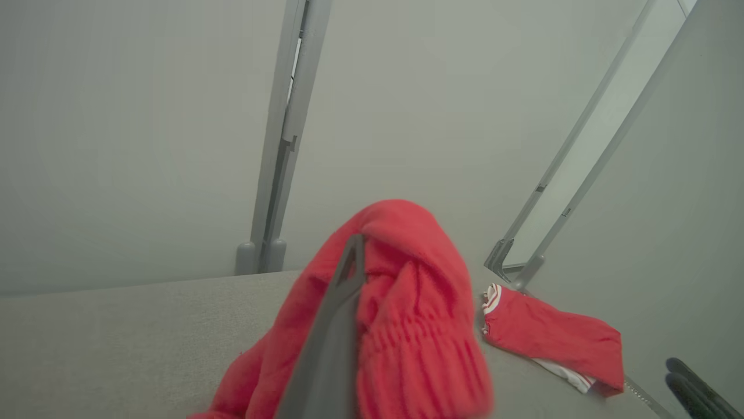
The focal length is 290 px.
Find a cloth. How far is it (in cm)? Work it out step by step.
Position in the image: (569, 341)
Opposite edges: (485, 319), (623, 367)
Span in pixels = √((623 − 485)² + (367 − 319)²) = 146 px
Physical span ≈ 20.6 cm
Depth = focal length × physical span ÷ span in pixels = 290 × 20.6 ÷ 146 = 40.9 cm
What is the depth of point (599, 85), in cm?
95.3
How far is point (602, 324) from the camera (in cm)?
45.6
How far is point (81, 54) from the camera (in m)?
0.375
